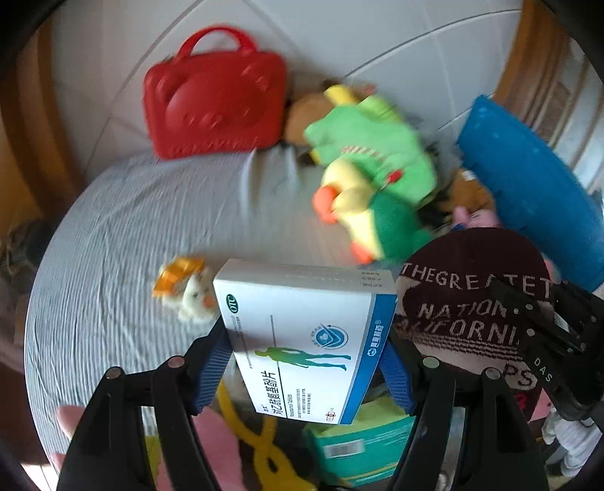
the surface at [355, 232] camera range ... 324mm
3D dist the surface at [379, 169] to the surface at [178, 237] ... 320mm
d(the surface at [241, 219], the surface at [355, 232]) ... 181mm
